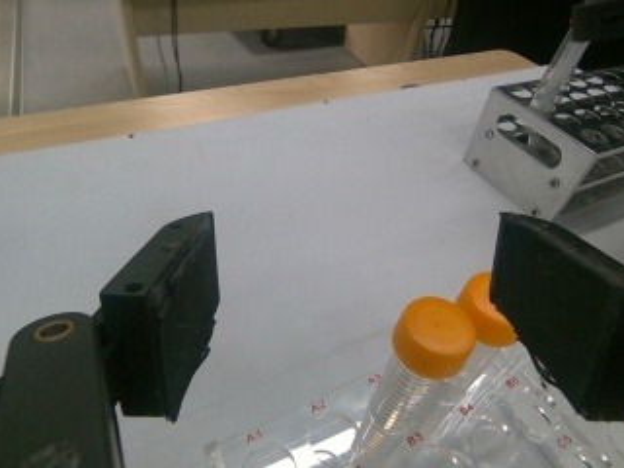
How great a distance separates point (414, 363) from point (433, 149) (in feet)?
1.083

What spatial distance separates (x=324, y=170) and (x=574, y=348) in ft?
0.995

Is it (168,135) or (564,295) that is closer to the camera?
(564,295)

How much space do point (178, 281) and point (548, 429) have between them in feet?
0.480

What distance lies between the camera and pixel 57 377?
2.15 inches

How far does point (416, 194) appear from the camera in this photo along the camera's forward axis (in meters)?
0.355

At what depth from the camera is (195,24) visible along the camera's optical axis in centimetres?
141.3

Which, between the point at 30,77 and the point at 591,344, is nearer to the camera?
the point at 591,344

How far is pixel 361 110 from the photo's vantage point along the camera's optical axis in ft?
1.474

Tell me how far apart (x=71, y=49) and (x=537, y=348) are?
2.512 metres

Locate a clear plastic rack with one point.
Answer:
(289, 443)

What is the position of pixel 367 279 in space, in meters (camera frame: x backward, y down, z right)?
(-0.284, 0.031, 0.037)

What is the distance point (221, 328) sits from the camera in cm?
24.6

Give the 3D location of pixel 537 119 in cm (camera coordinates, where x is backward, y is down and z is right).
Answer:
(-32.2, -8.7, 17.2)

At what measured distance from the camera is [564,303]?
77 millimetres

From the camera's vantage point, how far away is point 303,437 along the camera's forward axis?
14.0 centimetres

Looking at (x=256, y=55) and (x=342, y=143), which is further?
(x=256, y=55)

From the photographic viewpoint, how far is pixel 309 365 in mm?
235
